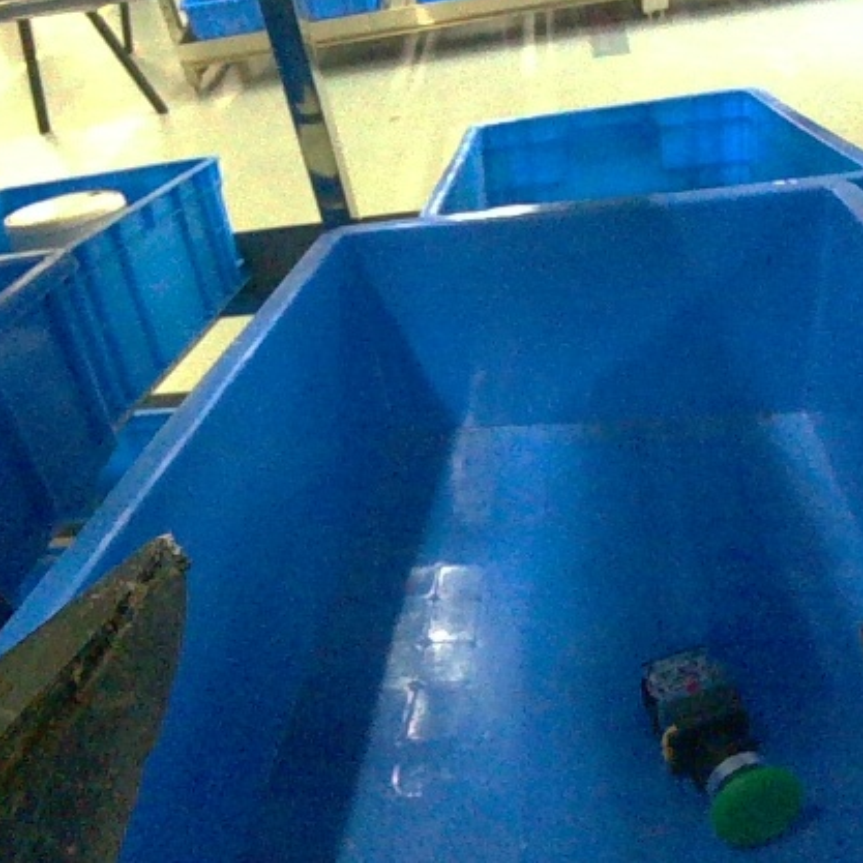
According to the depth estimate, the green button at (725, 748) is 0.343m from the camera.
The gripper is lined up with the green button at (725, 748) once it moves 0.102m to the right and 0.232m down.
